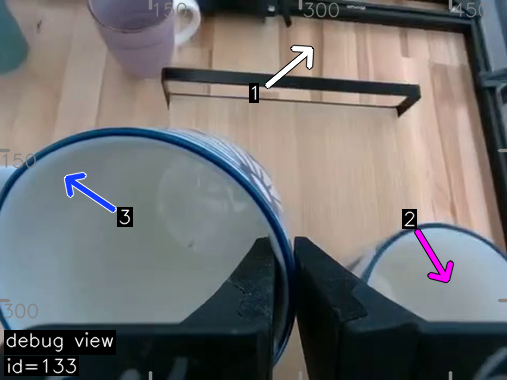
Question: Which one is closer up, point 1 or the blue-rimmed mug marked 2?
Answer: the blue-rimmed mug marked 2

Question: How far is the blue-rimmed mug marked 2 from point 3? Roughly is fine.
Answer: around 16 cm

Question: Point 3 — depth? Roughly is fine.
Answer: around 12 cm

